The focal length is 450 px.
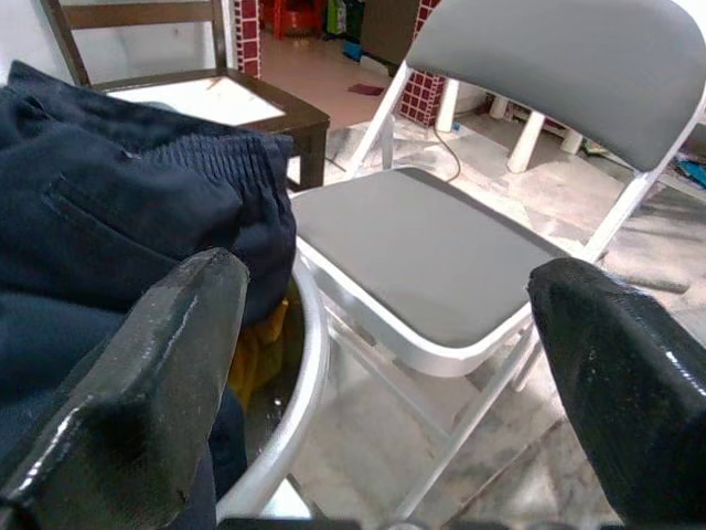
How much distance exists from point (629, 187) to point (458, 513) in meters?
0.59

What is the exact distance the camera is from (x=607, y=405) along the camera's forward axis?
7.3 cm

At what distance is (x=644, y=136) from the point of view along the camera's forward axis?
1.780 feet

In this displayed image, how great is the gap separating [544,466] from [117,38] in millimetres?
1267

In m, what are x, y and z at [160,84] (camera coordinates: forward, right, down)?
(0.963, -0.416, -0.384)

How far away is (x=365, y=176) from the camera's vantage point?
0.80m

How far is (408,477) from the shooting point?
810 mm

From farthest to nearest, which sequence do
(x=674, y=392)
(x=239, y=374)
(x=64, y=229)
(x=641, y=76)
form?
(x=641, y=76) > (x=239, y=374) > (x=64, y=229) > (x=674, y=392)

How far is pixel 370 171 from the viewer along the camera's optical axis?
86.5 centimetres

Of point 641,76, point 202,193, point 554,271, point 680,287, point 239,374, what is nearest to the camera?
point 554,271

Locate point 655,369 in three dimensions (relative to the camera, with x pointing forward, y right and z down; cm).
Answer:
(6.3, 4.2, 1.5)

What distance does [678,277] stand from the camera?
133.6 cm

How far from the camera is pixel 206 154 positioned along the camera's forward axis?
236mm

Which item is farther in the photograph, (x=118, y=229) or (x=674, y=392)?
(x=118, y=229)

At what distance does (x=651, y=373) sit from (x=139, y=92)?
3.443ft

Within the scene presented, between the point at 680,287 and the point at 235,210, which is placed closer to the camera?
the point at 235,210

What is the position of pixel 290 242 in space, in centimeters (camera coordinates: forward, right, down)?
(26.4, -3.7, -1.2)

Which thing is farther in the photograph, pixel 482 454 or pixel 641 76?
pixel 482 454

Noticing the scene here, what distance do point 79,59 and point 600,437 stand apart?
111.2 centimetres

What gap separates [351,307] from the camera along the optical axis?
56.4cm

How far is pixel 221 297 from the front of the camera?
0.286ft

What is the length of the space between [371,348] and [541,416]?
0.38 metres

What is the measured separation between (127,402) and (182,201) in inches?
6.03
